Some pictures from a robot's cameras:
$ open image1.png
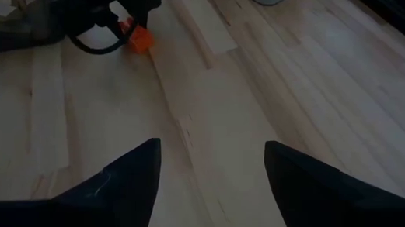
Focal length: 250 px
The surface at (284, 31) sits 41.7 cm from the camera.
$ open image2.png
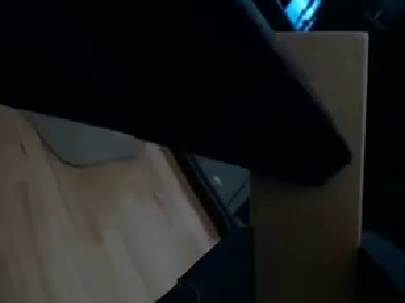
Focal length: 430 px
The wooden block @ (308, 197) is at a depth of 8.9 cm.
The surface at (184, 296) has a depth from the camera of 6.9 cm.
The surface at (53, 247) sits 41.1 cm from the camera.
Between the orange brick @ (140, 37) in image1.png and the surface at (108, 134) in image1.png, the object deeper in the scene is the orange brick @ (140, 37) in image1.png.
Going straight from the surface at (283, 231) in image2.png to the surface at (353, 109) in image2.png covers 3.0 cm.
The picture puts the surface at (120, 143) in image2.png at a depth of 54.6 cm.
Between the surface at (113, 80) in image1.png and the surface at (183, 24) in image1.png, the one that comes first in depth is the surface at (113, 80) in image1.png.
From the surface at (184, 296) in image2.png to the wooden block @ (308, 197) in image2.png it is 3.6 cm.
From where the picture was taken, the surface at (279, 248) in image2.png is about 9.1 cm away.
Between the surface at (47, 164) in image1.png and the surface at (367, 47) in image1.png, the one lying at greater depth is the surface at (367, 47) in image1.png.
